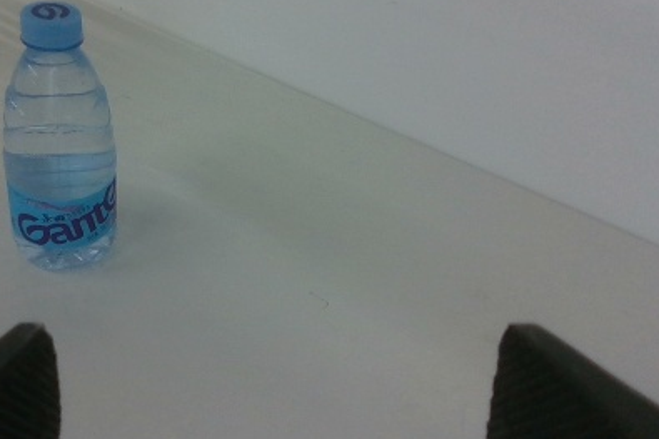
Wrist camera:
If the image were rotated a full 360 degrees, which side would the blue cap at pixel x=52, y=32 be on, left or right?
Options: right | left
left
If the robot must push one through a tight opening, which is the riskier choice, the bottle at pixel x=60, y=161 or the blue cap at pixel x=52, y=32?
Options: the bottle | the blue cap
the bottle
If this photo were cut into a left photo and a right photo, which one, right or left, would the bottle at pixel x=60, y=161 mostly be missing from?
Options: right | left
right
Suppose two grippers wait at opposite side edges of the image. Which one, right or left, has the longer reach to the bottle at pixel x=60, y=161?
Options: left | right
right
If a horizontal line swept up the image from its bottom edge, which would it touch first, the bottle at pixel x=60, y=161 or the blue cap at pixel x=52, y=32?
Options: the bottle | the blue cap
the bottle
